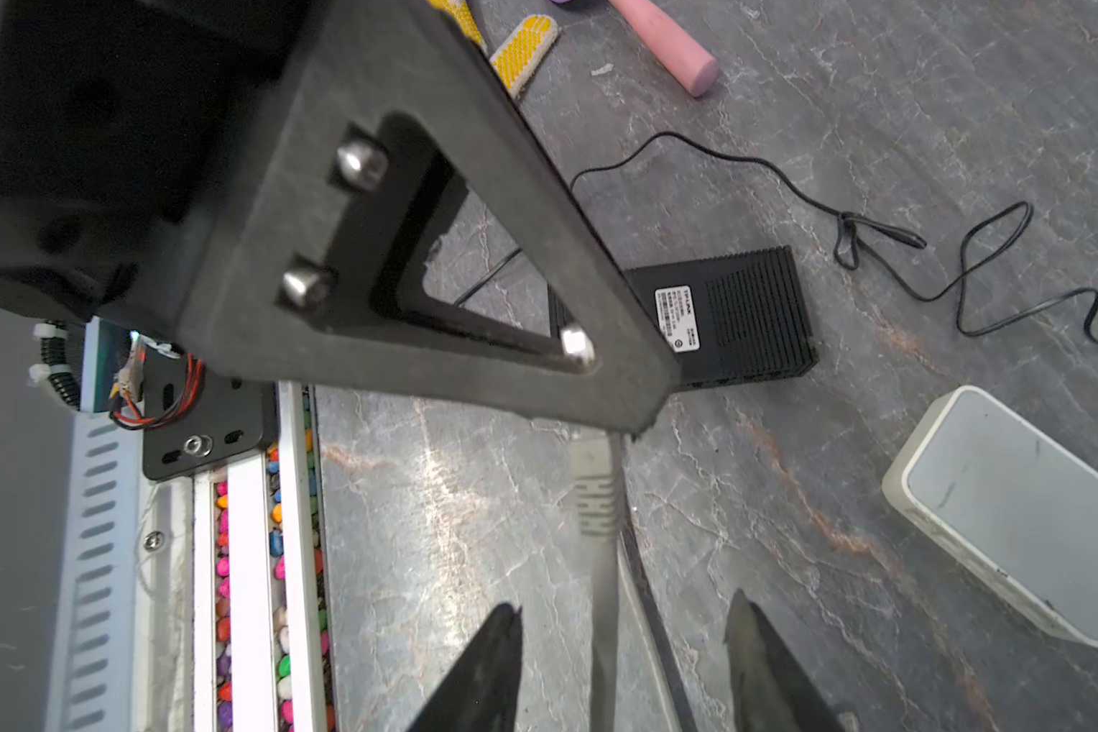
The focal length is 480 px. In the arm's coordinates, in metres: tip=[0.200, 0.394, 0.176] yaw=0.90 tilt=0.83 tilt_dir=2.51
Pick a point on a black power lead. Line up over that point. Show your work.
Black power lead: at (847, 221)
Going straight down, the gripper lands at: (633, 581)
Error right in the image ≈ 0.139 m
Error up in the image ≈ 0.193 m
Image right, in the arm's axes = (cos(yaw), sin(yaw)) = (cos(0.90), sin(0.90)) = (0.622, 0.783)
Image up, in the arm's axes = (-sin(yaw), cos(yaw)) = (-0.783, 0.622)
Move = error right × image right + error up × image up = 0.139 × (0.622, 0.783) + 0.193 × (-0.783, 0.622) = (-0.065, 0.229) m
Target = tip + move = (0.200, 0.394) + (-0.065, 0.229) = (0.135, 0.623) m
Distance to move = √((-0.065)² + 0.229²) = 0.238 m
Lined up before moving (within 0.02 m)? 0.238 ≥ 0.02, so no
